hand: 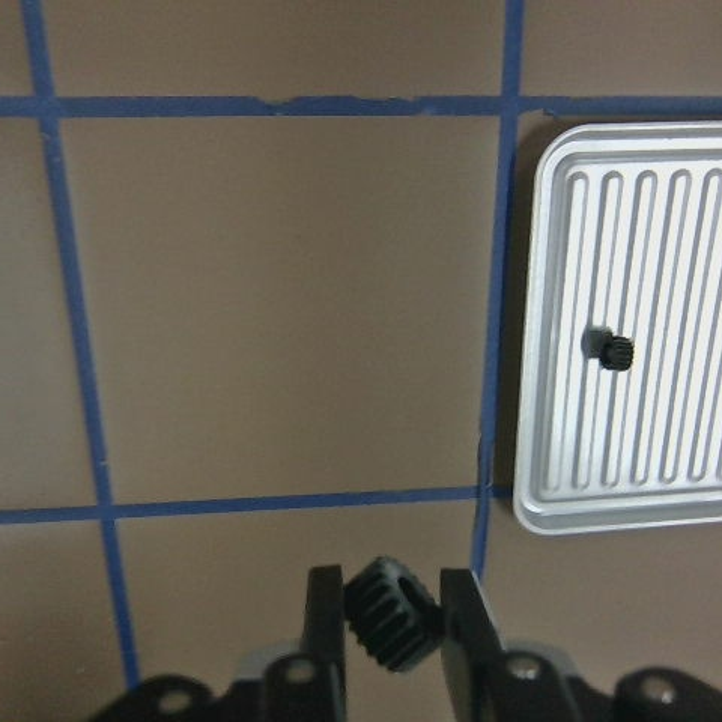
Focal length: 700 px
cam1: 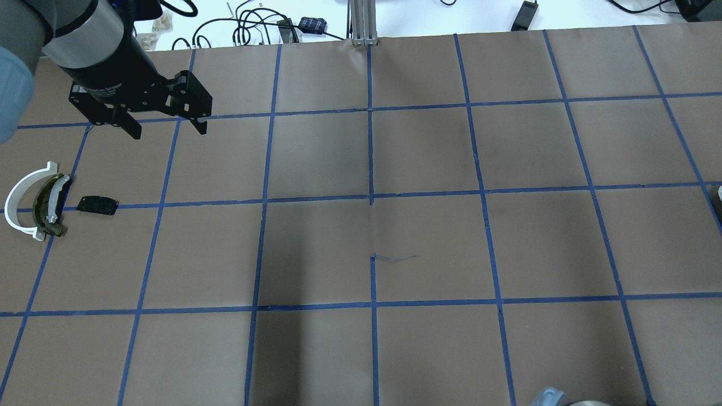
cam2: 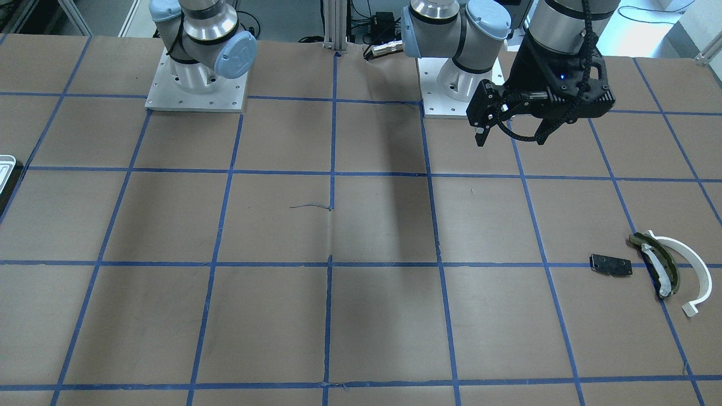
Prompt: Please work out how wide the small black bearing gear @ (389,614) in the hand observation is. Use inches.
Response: 0.7

